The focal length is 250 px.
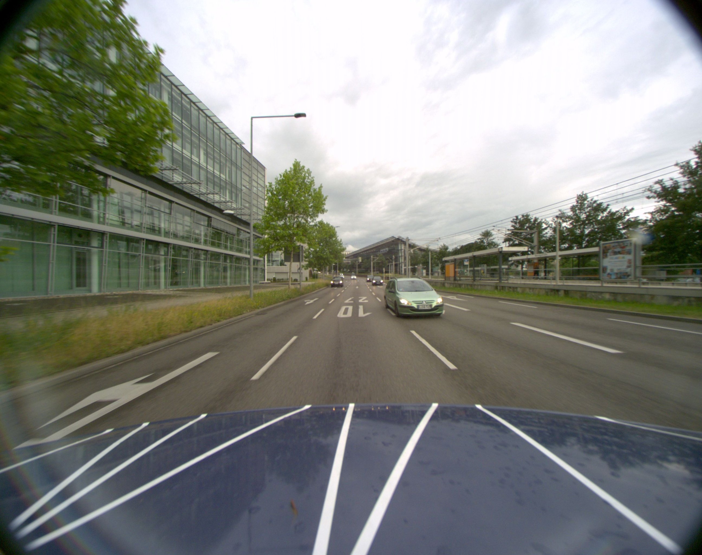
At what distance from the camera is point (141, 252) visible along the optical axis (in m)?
18.3

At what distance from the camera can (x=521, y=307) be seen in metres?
12.2

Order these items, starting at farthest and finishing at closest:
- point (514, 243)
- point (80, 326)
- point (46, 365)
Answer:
point (514, 243), point (80, 326), point (46, 365)

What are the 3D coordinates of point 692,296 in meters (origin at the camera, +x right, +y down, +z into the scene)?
(12.20, 0.59, 8.83)

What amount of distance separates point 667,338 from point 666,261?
33820 mm

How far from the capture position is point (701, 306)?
863 cm

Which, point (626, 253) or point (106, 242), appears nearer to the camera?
point (626, 253)

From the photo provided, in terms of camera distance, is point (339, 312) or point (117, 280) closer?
point (339, 312)

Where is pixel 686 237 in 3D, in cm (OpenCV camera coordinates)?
(3233, -411, 2385)

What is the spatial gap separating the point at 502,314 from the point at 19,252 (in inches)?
2036

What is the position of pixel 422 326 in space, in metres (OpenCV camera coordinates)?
(2.36, 1.55, 8.32)

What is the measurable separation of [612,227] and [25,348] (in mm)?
47372

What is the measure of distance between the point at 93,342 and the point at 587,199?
51.0 metres

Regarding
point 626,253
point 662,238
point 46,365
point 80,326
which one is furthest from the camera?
point 662,238

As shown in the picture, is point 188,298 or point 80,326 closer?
point 80,326

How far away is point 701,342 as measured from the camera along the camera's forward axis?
5665 millimetres

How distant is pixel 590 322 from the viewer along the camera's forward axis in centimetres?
818

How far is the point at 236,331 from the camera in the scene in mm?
8414

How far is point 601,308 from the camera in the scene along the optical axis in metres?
10.2

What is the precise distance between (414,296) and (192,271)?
875 inches

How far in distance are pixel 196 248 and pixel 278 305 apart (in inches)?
573

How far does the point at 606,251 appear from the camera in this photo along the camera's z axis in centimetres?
1173

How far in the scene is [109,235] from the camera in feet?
51.5
